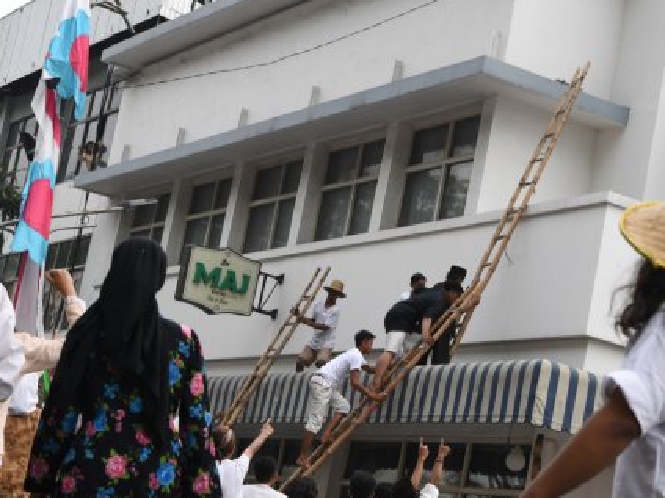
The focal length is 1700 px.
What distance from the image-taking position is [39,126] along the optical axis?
15195mm

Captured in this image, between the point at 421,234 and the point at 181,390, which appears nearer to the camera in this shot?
the point at 181,390

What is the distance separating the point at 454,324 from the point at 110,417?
39.7 ft

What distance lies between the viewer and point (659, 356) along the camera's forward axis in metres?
4.22

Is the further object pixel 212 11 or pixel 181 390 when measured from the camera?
pixel 212 11

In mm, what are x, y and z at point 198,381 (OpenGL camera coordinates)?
(-564, -558, -7191)

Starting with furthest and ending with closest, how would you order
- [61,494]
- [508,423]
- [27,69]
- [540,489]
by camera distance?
[27,69], [508,423], [61,494], [540,489]

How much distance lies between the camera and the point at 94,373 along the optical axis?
7053 millimetres

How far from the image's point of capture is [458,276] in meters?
18.9

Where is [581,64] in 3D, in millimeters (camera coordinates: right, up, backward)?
(3103, 2300, -21063)

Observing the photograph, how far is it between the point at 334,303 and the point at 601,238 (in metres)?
4.81

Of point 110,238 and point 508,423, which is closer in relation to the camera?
point 508,423

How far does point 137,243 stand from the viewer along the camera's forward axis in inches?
274

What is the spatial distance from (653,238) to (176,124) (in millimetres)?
24014

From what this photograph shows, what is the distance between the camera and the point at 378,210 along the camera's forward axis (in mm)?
22471

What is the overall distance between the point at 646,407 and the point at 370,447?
17486mm

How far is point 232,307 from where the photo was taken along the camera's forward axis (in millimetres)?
22973

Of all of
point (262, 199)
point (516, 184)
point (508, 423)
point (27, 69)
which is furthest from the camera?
point (27, 69)

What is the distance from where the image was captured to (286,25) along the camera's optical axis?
25.7m

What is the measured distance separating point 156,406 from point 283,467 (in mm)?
16409

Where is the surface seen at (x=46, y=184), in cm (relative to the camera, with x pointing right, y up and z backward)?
(-240, 55, -1431)

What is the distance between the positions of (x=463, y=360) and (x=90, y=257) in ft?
38.6

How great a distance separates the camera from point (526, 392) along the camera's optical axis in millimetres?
16783
